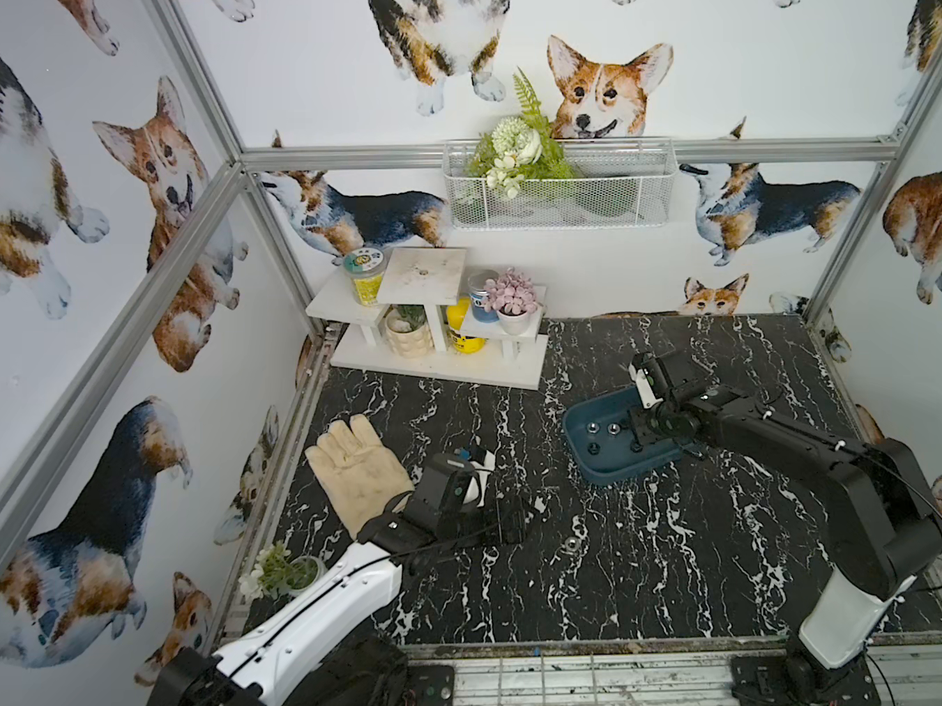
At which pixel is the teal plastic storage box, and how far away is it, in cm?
(602, 438), 103.0 cm
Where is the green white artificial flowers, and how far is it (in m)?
(522, 146), 0.788 m
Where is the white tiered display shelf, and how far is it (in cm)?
(422, 325), 110.8 cm
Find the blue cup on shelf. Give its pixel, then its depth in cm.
(477, 279), 98.5 cm
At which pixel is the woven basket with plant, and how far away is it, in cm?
(409, 334), 110.5 cm
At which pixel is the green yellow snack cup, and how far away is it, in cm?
(366, 265), 99.4 cm
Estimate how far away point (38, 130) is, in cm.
57.3
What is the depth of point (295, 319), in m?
1.20
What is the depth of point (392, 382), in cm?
112.8
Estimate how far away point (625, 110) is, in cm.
91.0
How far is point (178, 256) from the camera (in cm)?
75.4
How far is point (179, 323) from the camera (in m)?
0.78
